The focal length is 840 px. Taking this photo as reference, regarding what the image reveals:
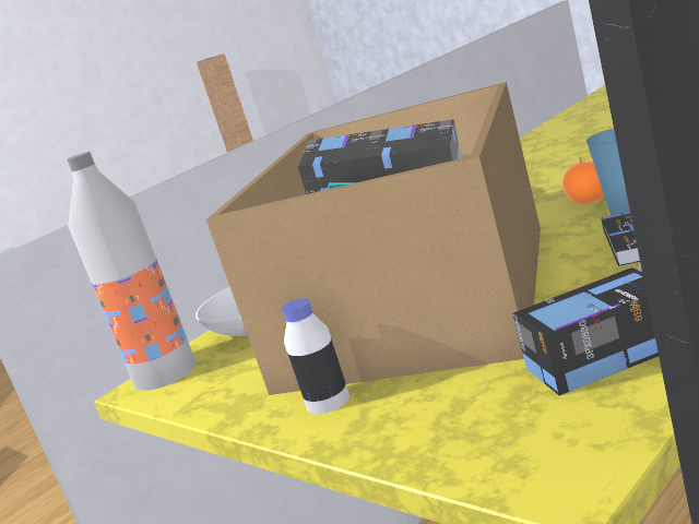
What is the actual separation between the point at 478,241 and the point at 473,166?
78 mm

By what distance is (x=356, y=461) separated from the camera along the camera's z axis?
0.780 meters

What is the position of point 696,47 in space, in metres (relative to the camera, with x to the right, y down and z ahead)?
(0.190, -0.118, 0.464)

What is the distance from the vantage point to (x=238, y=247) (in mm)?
903

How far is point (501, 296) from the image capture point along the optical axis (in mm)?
853

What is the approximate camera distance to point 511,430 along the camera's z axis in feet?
2.477

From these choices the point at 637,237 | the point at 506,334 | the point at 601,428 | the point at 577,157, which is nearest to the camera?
the point at 637,237

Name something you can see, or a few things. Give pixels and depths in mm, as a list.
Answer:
- box (588, 332): 777 mm
- bottle (314, 358): 867 mm

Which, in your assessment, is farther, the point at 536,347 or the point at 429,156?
the point at 429,156

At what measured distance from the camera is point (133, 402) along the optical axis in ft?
3.481

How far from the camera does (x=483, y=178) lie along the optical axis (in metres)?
0.812

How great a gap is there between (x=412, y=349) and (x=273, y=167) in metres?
0.326

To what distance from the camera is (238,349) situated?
3.694 ft

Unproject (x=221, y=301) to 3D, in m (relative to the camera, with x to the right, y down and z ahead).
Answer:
(-0.191, 0.059, 1.241)

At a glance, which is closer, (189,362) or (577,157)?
(189,362)

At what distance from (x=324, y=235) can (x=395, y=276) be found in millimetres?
86

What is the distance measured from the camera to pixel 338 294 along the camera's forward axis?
2.940ft

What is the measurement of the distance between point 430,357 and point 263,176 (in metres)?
0.321
